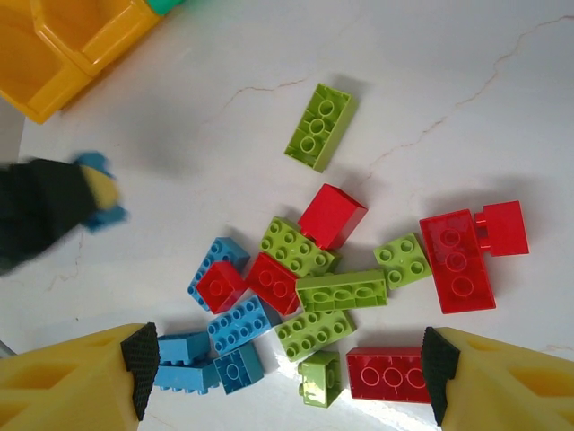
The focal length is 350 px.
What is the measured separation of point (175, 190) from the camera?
14.96 inches

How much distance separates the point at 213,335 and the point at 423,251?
19.7 cm

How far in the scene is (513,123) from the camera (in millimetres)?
236

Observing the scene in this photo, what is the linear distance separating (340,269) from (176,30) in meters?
0.322

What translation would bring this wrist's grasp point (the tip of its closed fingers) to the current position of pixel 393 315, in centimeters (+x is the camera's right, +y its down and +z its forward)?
(8.0, 4.2, 17.2)

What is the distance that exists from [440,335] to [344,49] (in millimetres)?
272

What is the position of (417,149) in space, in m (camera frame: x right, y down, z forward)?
(0.100, -0.050, 0.265)

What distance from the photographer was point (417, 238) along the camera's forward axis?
25.1 cm

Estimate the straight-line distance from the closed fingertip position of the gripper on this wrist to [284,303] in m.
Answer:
0.195

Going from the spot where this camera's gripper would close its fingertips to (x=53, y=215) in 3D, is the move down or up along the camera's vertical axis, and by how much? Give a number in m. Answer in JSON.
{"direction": "up", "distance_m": 0.034}

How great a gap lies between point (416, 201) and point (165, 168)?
0.266m

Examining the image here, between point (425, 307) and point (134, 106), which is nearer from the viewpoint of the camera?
point (425, 307)

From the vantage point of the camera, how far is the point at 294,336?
29.3 cm

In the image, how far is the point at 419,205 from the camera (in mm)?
262

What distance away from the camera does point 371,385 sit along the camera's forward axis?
0.250m

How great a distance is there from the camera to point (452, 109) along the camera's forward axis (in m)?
0.255

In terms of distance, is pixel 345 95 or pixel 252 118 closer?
pixel 345 95

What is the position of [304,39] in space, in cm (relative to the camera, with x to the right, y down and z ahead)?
(1.7, -15.9, 31.6)

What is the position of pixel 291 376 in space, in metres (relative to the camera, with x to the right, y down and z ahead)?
(0.006, 0.139, 0.302)

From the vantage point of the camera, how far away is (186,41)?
0.386 metres

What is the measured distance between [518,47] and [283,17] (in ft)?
0.647

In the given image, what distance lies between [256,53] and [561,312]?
0.320 meters

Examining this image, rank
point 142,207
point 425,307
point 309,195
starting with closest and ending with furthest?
point 425,307, point 309,195, point 142,207

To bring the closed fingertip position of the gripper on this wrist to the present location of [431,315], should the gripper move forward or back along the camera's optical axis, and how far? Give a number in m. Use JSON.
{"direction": "forward", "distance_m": 0.159}

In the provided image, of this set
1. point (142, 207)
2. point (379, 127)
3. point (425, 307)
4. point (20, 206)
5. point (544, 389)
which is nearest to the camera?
point (544, 389)

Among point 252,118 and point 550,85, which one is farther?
point 252,118

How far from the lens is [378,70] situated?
0.927ft
